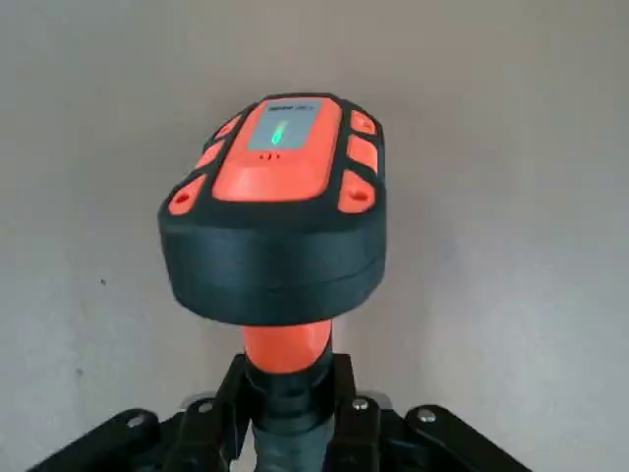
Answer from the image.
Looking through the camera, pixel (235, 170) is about 11.6 cm away.
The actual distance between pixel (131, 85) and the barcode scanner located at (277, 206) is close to 15.7 cm.
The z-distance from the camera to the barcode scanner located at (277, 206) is 10.3 cm.
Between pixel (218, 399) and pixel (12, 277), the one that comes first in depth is pixel (218, 399).
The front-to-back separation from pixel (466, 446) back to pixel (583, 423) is 12.5 cm.
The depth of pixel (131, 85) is 20.7 cm.
